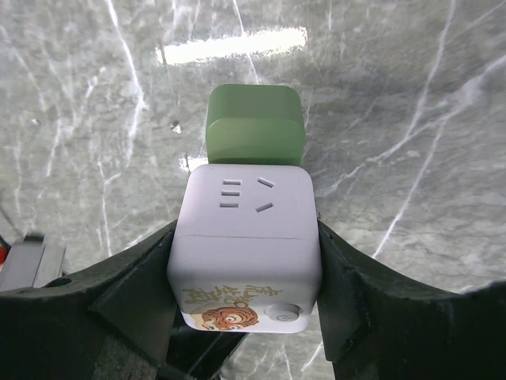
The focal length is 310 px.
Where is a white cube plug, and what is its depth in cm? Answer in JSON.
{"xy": [243, 214], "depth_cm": 12.4}
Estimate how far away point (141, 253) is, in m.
0.100
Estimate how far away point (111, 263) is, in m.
0.092
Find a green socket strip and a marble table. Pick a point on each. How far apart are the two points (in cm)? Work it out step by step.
Green socket strip: at (254, 127), depth ≈ 14.3 cm
Marble table: at (411, 95), depth ≈ 22.1 cm
Gap across the image ≈ 11.7 cm
Depth gap = 22.1 - 14.3 = 7.8 cm
Distance = sqrt(gap across the image^2 + depth gap^2) = sqrt(11.7^2 + 7.8^2) = 14.1 cm
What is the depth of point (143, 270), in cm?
9.5
